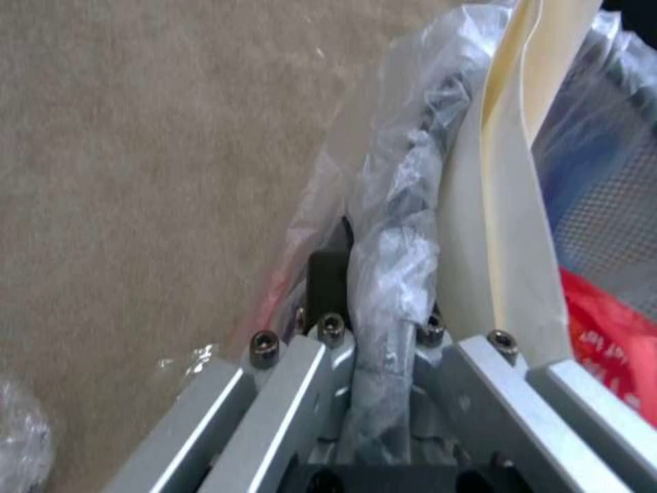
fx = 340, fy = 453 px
The estimated depth of the spot at (123, 237) from the camera is 43.3 cm.
The distance from the camera to the spot at (187, 356) comes out to 42.1 cm.
Judging by eye, the spot at (195, 147) is 52.0 cm from the camera.
When the spot at (18, 235) and the spot at (53, 95) are compared by distance to the camera, the closer is the spot at (18, 235).
The spot at (181, 357) lies at roughly 41.8 cm from the camera.
The spot at (181, 357) and the spot at (18, 235) are 21.2 cm apart.
